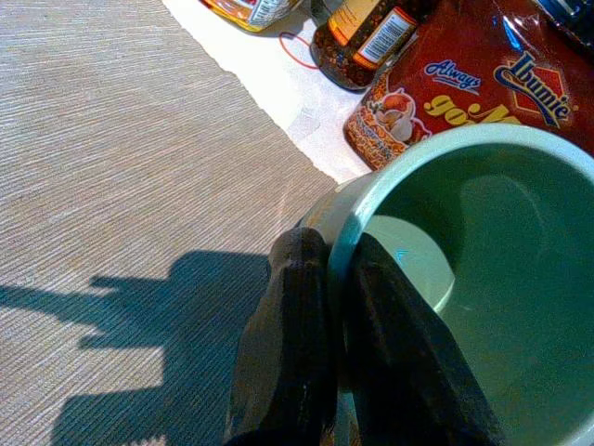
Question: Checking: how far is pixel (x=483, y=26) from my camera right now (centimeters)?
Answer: 20 centimeters

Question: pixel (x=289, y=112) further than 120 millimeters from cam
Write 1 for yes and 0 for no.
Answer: 1

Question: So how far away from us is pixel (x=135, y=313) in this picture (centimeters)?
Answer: 12 centimeters

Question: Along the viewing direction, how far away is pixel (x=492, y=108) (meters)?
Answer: 0.21 meters

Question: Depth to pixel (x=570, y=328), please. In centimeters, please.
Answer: 12 centimeters

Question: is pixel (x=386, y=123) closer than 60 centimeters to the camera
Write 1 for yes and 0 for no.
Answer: 1

